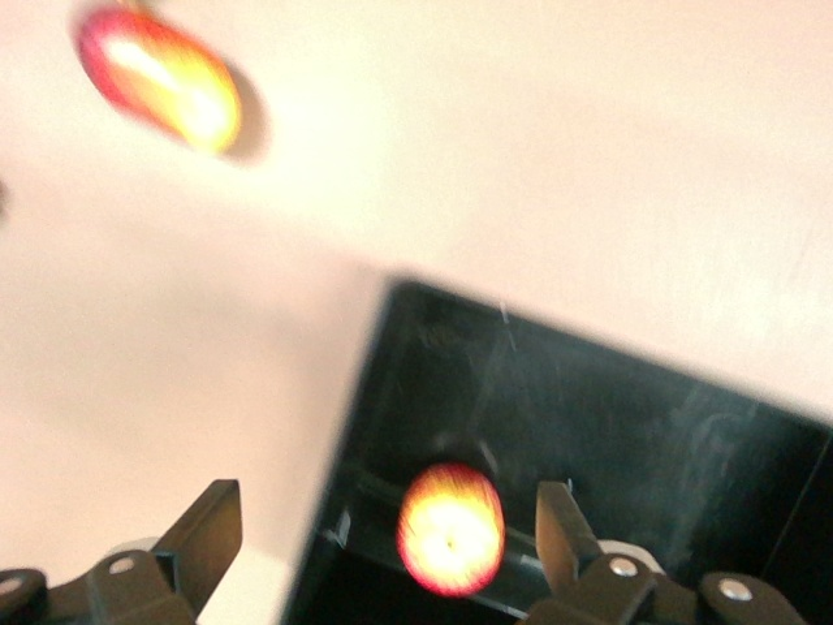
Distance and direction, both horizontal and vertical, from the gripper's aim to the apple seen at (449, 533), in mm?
Roughly 28 millimetres right and 83 millimetres down.
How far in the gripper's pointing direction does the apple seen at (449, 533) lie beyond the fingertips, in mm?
Close to 139 millimetres.
